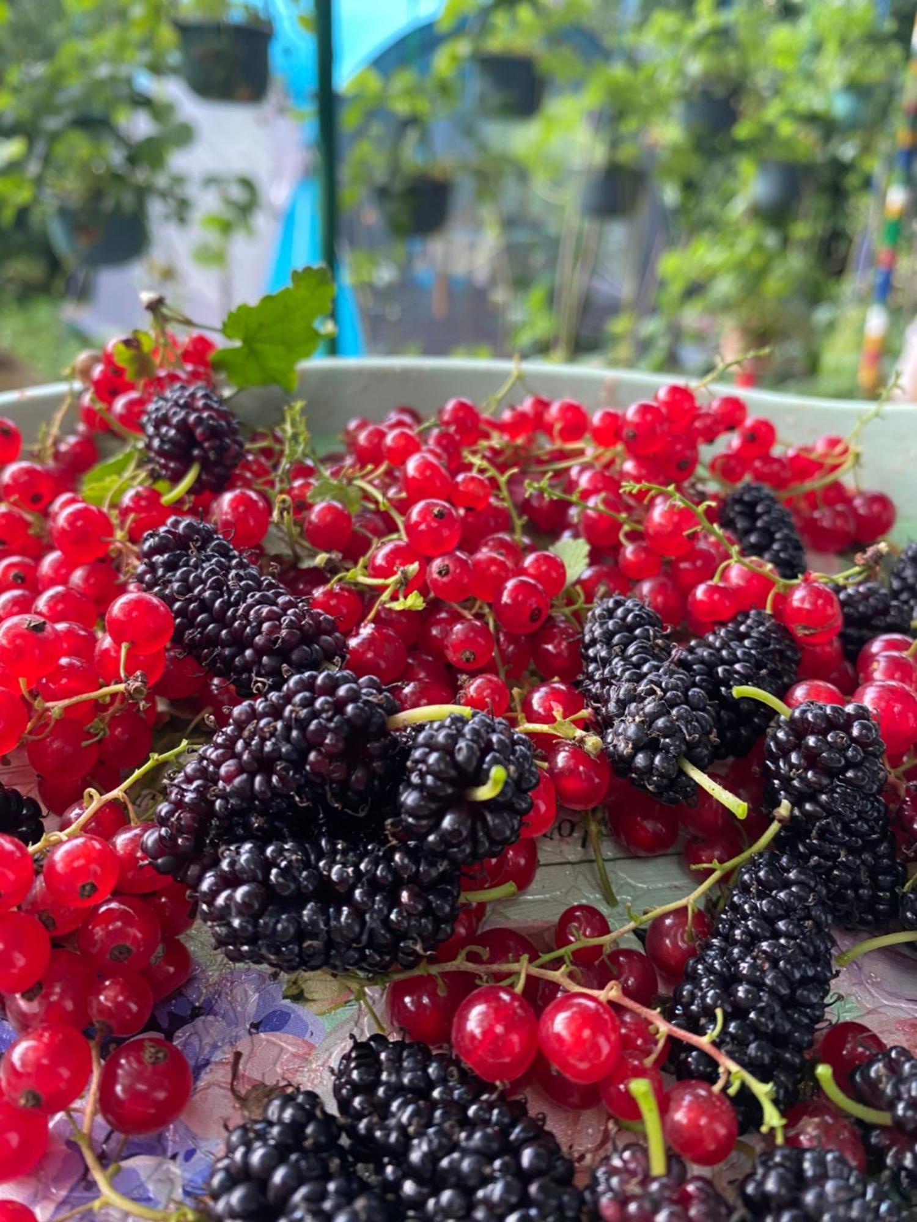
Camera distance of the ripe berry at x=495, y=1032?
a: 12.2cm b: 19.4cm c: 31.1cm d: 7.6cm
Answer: a: 12.2cm
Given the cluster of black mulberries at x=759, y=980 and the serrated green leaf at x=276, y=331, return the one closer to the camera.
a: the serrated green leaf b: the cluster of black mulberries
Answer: b: the cluster of black mulberries
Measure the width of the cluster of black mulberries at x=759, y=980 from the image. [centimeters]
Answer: 1.3cm
